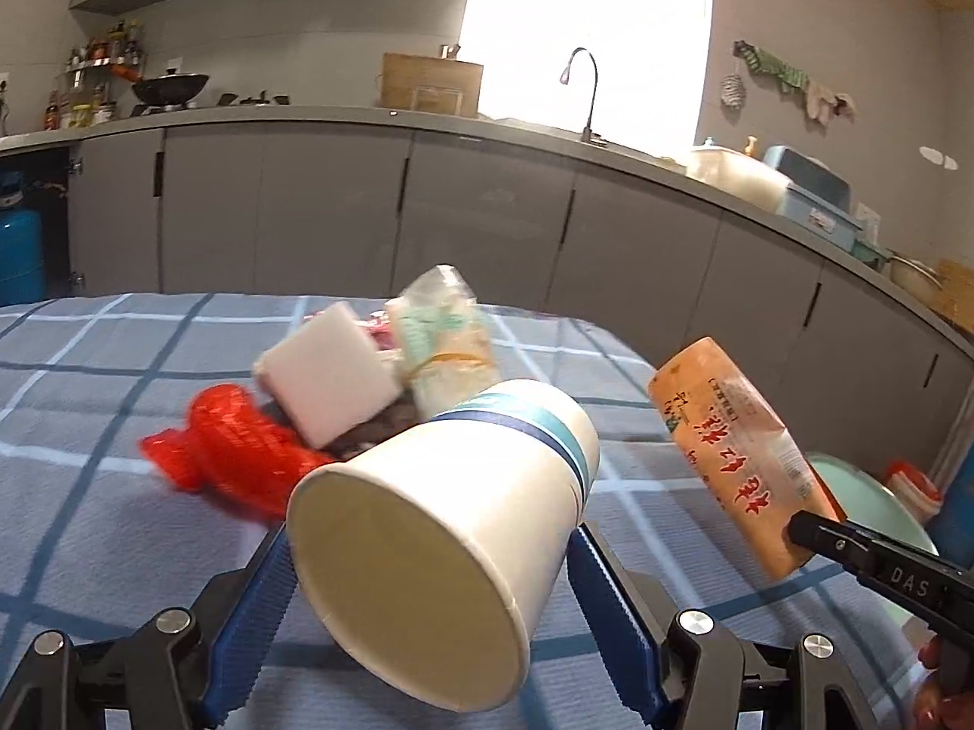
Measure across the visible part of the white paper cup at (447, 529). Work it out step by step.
Real size ≈ 5.7 cm
Edges: (303, 480), (559, 568)
Apparent size = √((559 - 303)² + (568 - 480)²) = 271 px
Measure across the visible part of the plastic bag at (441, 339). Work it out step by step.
Real size ≈ 4.7 cm
Edges: (403, 352), (486, 324)
Apparent size = √((486 - 403)² + (352 - 324)²) = 88 px
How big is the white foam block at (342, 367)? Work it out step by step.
Real size ≈ 5.6 cm
Edges: (283, 408), (375, 345)
Apparent size = √((375 - 283)² + (408 - 345)²) = 112 px
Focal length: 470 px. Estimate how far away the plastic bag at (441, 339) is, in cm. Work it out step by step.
Depth = focal length · real size / apparent size = 470 · 4.7 / 88 = 25.1 cm
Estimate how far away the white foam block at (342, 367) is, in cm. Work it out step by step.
Depth = focal length · real size / apparent size = 470 · 5.6 / 112 = 23.5 cm
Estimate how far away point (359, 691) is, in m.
0.14
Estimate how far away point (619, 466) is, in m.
0.29
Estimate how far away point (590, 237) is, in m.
1.11
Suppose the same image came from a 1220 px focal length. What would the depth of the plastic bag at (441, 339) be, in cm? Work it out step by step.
Depth = focal length · real size / apparent size = 1220 · 4.7 / 88 = 65.2 cm
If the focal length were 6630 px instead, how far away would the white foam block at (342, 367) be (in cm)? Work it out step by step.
Depth = focal length · real size / apparent size = 6630 · 5.6 / 112 = 331.5 cm
